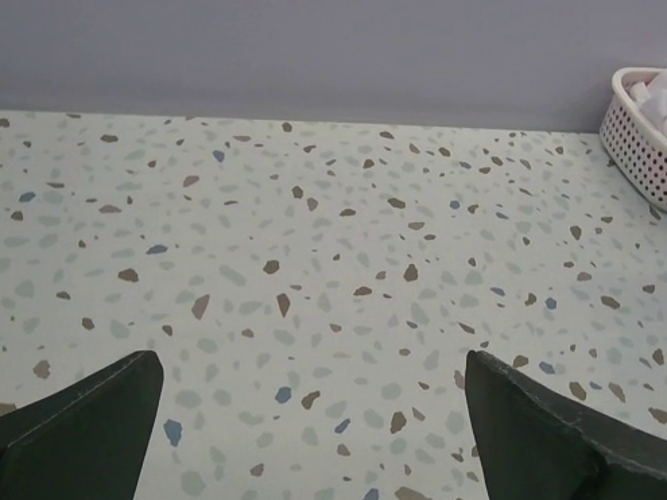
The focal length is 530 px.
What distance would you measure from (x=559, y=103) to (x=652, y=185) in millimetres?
183

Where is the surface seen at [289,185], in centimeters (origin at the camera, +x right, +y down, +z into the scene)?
(-5.0, -7.2, 59.2)

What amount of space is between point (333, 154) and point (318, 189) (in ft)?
0.223

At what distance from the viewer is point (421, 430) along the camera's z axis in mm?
419

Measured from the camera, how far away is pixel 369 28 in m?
0.639

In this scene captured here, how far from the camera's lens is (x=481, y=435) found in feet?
0.423

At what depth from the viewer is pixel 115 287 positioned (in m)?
0.467

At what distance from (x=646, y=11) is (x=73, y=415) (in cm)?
81.5

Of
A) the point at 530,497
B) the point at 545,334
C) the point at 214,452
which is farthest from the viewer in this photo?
the point at 545,334

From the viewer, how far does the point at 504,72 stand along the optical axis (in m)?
0.712

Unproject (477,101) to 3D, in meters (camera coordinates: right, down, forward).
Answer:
(0.201, -0.206, 0.738)

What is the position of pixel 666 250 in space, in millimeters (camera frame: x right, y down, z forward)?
(399, 0, 620)

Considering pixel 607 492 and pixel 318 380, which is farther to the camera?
pixel 318 380

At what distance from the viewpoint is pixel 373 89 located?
0.699 m

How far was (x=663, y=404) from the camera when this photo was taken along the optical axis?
0.471 m

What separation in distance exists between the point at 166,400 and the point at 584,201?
0.544 meters

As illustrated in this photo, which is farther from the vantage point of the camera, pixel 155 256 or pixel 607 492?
pixel 155 256

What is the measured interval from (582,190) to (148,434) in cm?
66.4

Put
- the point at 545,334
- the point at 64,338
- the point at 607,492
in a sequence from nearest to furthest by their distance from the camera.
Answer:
the point at 607,492
the point at 64,338
the point at 545,334

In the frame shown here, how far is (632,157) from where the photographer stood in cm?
67.9

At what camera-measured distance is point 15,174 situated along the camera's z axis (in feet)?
1.767

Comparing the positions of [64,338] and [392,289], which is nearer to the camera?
[64,338]

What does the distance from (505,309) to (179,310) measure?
12.32 inches
